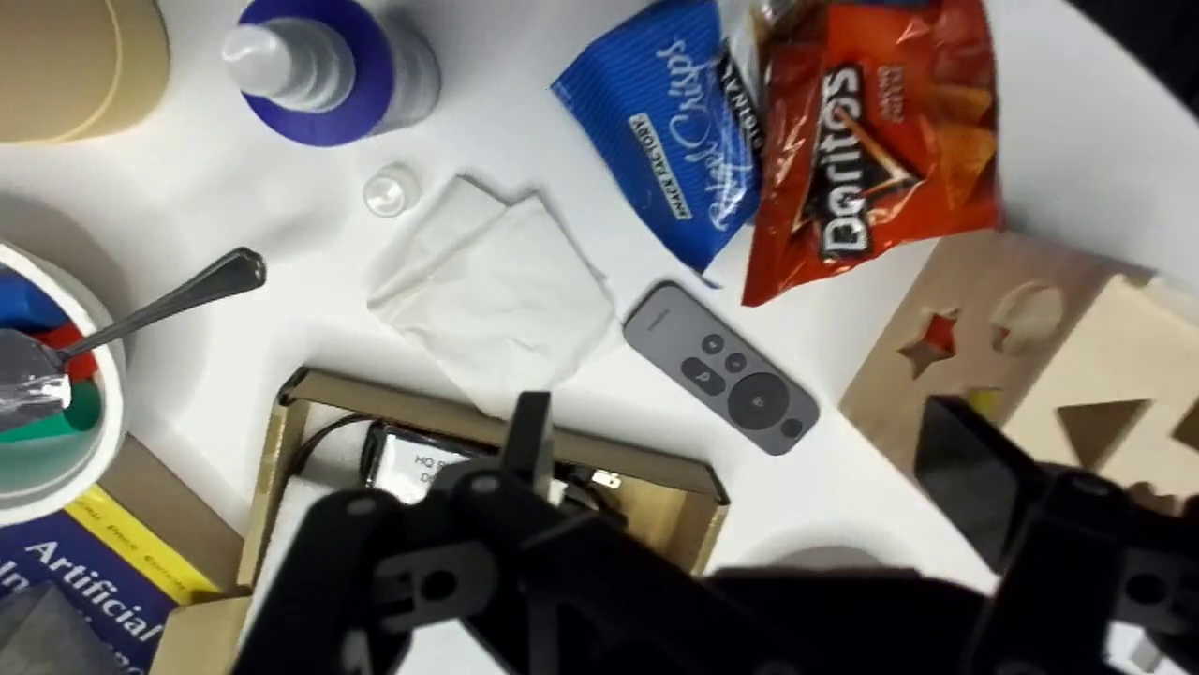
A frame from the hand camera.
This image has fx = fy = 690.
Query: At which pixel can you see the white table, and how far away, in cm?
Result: <281, 338>, 39.9 cm
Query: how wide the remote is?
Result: 4.7 cm
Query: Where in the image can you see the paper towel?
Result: <506, 290>
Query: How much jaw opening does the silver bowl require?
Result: Not in the image
